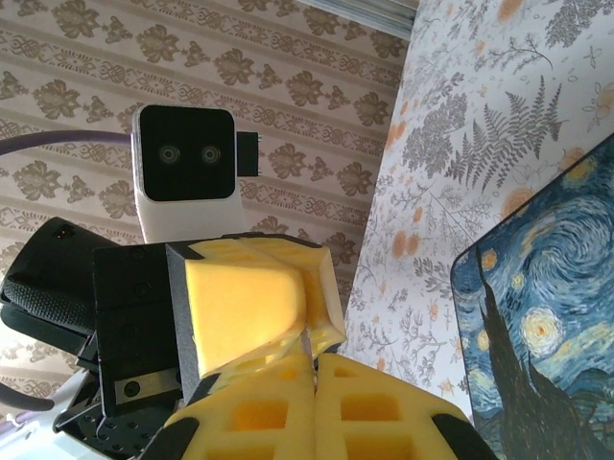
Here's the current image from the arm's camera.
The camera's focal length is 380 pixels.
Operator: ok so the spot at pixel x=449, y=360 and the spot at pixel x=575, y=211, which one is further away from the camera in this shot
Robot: the spot at pixel x=449, y=360
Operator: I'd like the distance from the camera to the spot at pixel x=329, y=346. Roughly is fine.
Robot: around 12 centimeters
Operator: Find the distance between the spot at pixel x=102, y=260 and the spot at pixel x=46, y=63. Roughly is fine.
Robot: around 66 centimeters
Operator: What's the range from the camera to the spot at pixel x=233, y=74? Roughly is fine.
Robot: around 68 centimeters
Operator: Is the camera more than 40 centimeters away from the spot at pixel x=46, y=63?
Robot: yes
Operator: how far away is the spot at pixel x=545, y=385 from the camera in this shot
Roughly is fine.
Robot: around 17 centimeters
